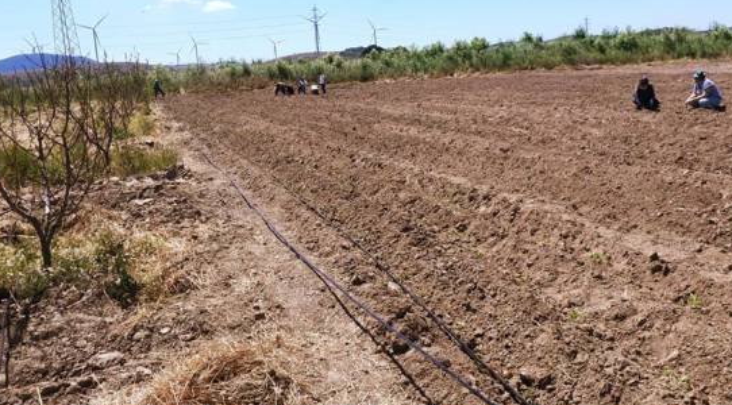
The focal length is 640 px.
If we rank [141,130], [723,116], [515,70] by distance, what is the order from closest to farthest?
[723,116] < [141,130] < [515,70]

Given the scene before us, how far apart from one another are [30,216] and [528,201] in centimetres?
502

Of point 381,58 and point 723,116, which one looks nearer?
point 723,116

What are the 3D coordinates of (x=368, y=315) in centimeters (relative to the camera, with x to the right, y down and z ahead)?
(2, 86, 493)

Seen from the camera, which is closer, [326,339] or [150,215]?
[326,339]

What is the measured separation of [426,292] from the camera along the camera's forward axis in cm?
529

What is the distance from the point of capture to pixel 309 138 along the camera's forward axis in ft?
44.5

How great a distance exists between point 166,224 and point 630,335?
548 centimetres

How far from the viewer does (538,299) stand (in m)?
4.89

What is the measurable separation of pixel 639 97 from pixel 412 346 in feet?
31.7

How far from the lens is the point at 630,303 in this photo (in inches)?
181

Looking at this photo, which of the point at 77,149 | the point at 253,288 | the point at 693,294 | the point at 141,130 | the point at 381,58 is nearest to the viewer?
the point at 693,294

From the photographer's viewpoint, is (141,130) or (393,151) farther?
(141,130)

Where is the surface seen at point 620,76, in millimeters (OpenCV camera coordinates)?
(8586, -4259, 21317)

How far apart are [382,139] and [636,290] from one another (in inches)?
315

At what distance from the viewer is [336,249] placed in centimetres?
652

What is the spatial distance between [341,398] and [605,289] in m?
2.30

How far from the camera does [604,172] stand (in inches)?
300

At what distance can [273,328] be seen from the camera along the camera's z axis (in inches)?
190

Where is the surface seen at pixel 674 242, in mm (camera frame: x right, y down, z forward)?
(2655, 343, 5441)

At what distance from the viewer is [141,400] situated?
3.80 meters

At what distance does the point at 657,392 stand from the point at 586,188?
3889mm

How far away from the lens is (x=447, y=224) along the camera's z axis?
6.87 meters
